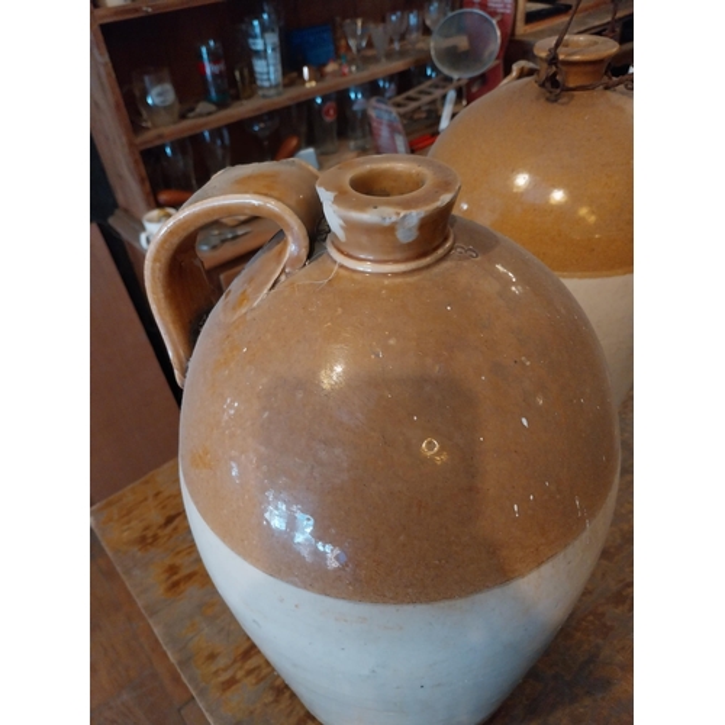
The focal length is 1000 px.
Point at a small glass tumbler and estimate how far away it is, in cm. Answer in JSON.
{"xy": [155, 96], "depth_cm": 211.1}
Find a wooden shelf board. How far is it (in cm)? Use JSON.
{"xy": [279, 100], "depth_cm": 227.0}
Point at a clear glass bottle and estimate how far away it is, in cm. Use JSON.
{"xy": [213, 71], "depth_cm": 224.2}
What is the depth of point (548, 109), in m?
1.51
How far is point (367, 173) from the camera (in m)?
1.19
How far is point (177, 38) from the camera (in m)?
2.25
